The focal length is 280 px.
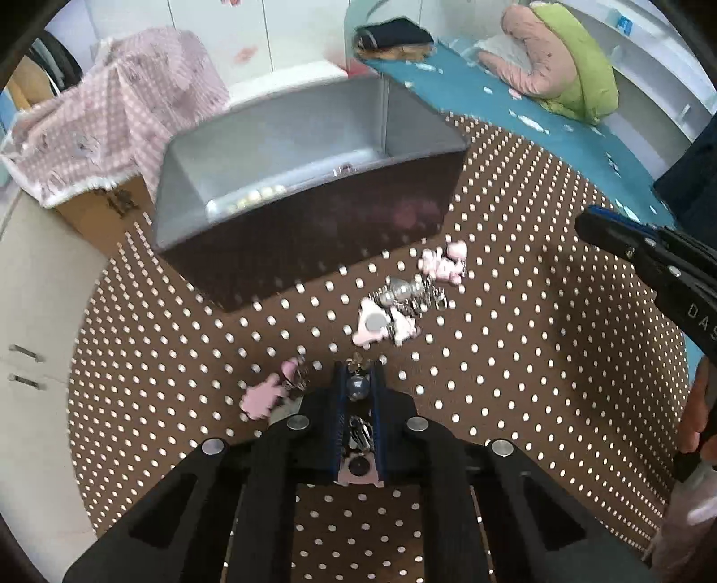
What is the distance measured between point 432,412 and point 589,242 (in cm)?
13.2

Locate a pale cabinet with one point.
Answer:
(32,314)

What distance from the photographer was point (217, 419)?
12.8cm

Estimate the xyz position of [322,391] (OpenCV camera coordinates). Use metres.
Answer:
(-0.014, 0.034, 0.099)

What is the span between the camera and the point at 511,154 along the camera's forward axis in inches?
8.30

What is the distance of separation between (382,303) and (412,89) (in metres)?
1.000

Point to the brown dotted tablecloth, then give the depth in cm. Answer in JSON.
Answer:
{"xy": [516, 381], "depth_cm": 13.5}

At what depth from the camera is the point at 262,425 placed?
12.8cm

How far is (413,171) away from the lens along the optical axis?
102mm

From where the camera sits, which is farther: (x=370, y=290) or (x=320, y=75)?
(x=320, y=75)

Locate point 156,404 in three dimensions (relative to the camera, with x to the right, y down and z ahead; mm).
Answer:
(-127, 64, 129)

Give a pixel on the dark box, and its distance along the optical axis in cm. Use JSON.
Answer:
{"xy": [291, 180], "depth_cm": 18.9}

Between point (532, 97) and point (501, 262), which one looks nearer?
point (501, 262)

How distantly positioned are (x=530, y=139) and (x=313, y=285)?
0.952 m

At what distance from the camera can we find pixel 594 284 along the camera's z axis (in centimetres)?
15.8

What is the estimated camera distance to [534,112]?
2.543ft

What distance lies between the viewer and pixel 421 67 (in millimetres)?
866

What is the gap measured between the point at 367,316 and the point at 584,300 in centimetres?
16.0

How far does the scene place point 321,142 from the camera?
17.1 centimetres

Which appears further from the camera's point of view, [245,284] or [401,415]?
[245,284]
